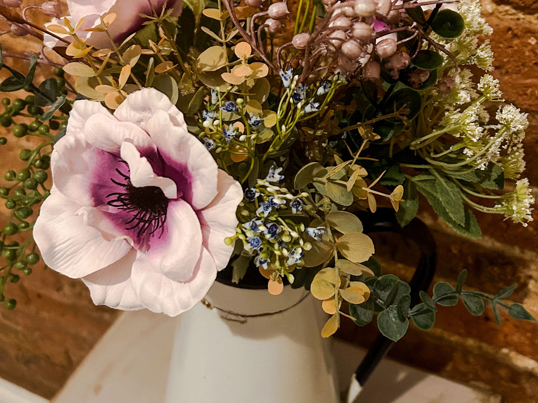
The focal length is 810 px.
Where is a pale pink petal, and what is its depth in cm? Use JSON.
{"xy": [184, 160], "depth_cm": 41.2}
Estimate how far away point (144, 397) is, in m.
0.724
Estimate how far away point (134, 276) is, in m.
0.441
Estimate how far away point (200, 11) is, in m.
0.497
